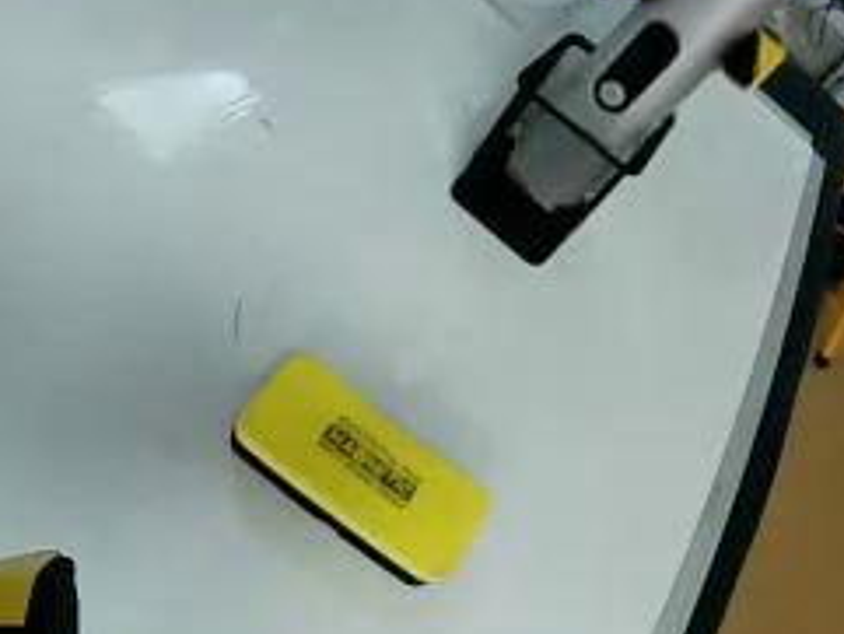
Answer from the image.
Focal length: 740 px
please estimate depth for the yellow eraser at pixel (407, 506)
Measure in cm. 29.2 cm
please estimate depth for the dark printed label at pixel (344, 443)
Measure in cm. 29.5 cm
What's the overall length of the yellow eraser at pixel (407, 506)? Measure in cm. 10.8 cm
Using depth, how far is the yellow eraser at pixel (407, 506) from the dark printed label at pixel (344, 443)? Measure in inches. 1.5 in
